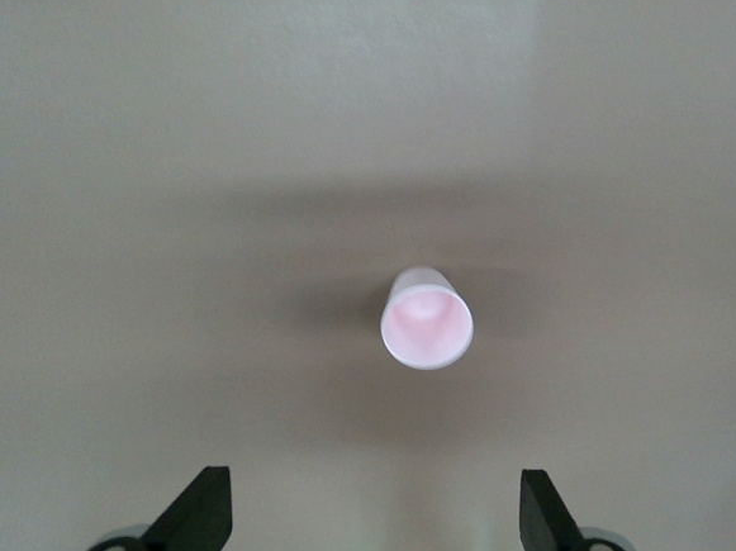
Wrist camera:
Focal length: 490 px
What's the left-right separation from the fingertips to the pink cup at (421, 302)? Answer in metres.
right 0.021 m
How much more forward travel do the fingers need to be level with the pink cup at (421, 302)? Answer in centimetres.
about 31.5 cm
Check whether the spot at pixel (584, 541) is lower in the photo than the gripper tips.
yes
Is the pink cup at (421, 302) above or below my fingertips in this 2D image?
above
